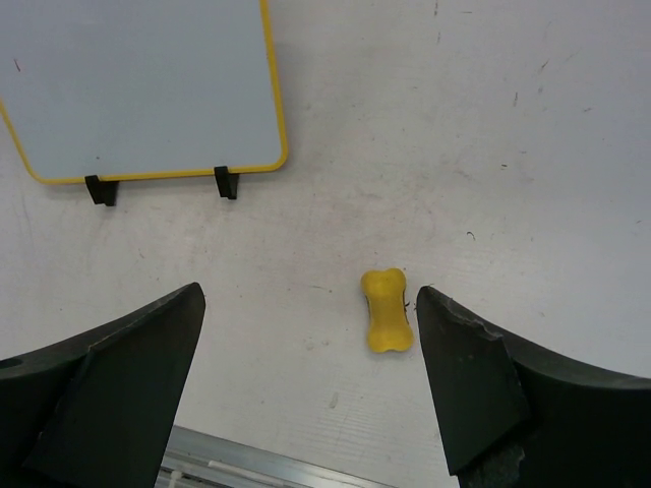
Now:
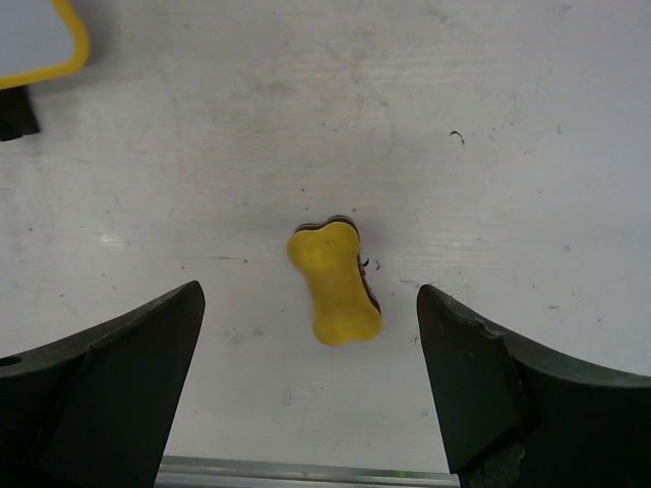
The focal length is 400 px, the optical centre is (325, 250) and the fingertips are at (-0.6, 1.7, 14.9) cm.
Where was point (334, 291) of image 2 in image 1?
[385, 312]
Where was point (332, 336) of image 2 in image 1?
[378, 343]
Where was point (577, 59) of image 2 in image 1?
[540, 204]
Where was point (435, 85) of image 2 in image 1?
[460, 207]
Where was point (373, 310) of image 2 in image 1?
[409, 330]
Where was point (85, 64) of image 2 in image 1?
[274, 171]
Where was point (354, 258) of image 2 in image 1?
[401, 292]
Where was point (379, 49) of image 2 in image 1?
[430, 185]
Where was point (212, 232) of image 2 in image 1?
[314, 269]
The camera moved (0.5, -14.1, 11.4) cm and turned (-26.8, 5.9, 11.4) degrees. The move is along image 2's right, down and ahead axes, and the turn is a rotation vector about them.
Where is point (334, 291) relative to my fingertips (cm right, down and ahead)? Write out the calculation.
Same point in image 1: (385, 312)
Lens distortion: small
Corrected for the turn = (385, 312) rotated by (26.8, -5.9, -11.4) degrees = (337, 112)
Disparity in y = 112 - 291 = -179 px
Pixels from centre = 112 - 250 = -138 px
Depth = (focal length · move down - pixels from centre · move ahead) / disparity = (400 · (-14.1) - (-138) · 11.4) / (-179) = (-5640 - (-1573.2)) / (-179) = -4066.8 / (-179) = 22.7 cm
Right of the camera = (x - centre x) · depth / focal length = (334 - 325) · 22.7 / 400 = 0.5 cm
Down from the camera = (y - centre y) · depth / focal length = (291 - 250) · 22.7 / 400 = 2.3 cm
From the fingertips = (right, down, depth) - fingertips = (0.5, 2.3, 22.7) - (-0.6, 1.7, 14.9) = (1.1, 0.6, 7.8) cm
Between the fingers? no
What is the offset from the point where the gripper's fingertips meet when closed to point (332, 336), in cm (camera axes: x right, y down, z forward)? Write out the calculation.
Same point in image 1: (378, 343)
Lens distortion: small
Corrected for the turn = (378, 343) rotated by (26.8, -5.9, -11.4) degrees = (335, 145)
Disparity in y = 145 - 336 = -191 px
Pixels from centre = 145 - 250 = -105 px
Depth = (focal length · move down - pixels from centre · move ahead) / disparity = (400 · (-14.1) - (-105) · 11.4) / (-191) = (-5640 - (-1197)) / (-191) = -4443 / (-191) = 23.3 cm
Right of the camera = (x - centre x) · depth / focal length = (332 - 325) · 23.3 / 400 = 0.4 cm
Down from the camera = (y - centre y) · depth / focal length = (336 - 250) · 23.3 / 400 = 5.0 cm
From the fingertips = (right, down, depth) - fingertips = (0.4, 5.0, 23.3) - (-0.6, 1.7, 14.9) = (1.0, 3.3, 8.4) cm
Between the fingers? no
